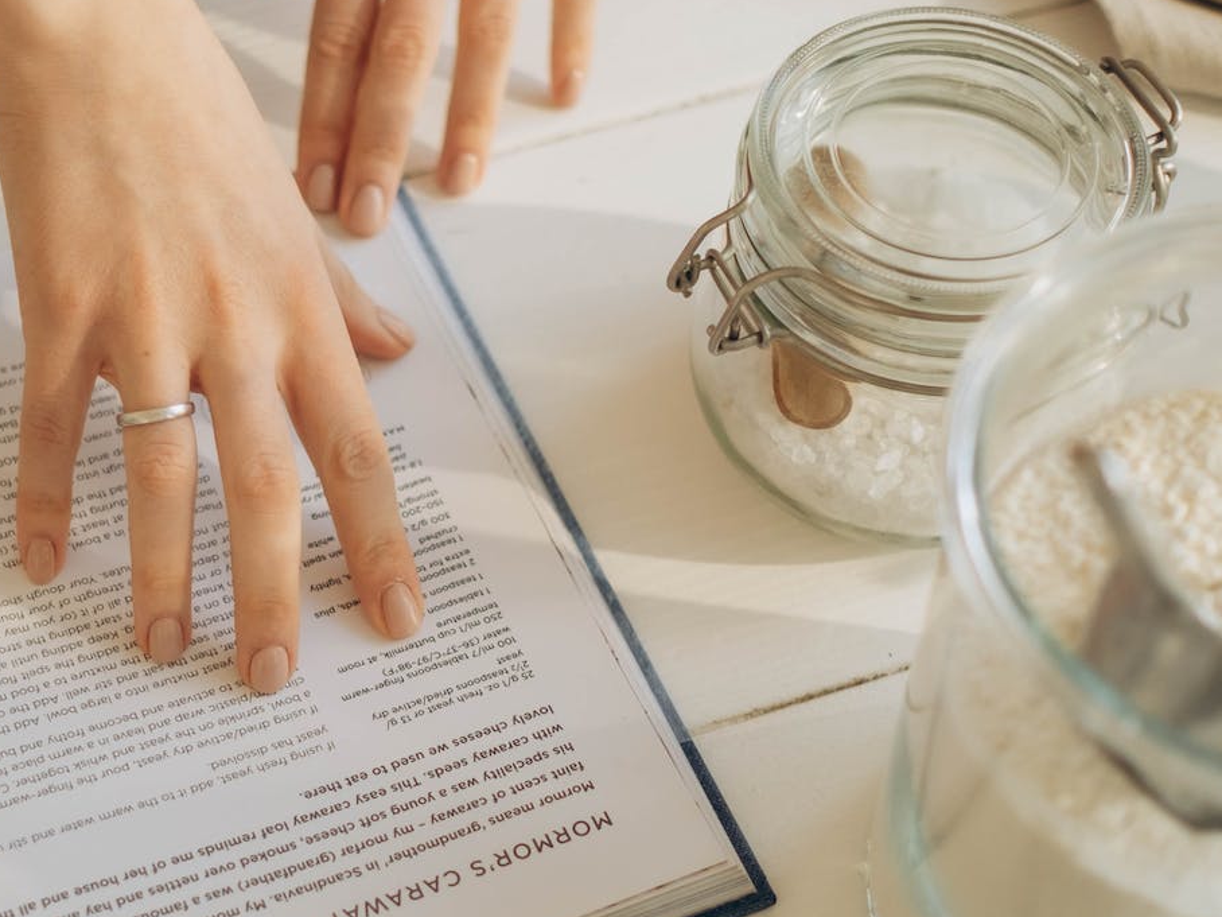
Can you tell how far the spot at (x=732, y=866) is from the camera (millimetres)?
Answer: 584 mm
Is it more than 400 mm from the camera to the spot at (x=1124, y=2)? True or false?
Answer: true
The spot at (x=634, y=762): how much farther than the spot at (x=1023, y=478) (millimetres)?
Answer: 91 mm
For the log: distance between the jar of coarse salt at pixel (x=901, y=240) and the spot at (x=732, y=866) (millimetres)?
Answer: 133 mm
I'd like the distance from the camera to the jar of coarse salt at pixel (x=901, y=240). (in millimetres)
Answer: 586 mm
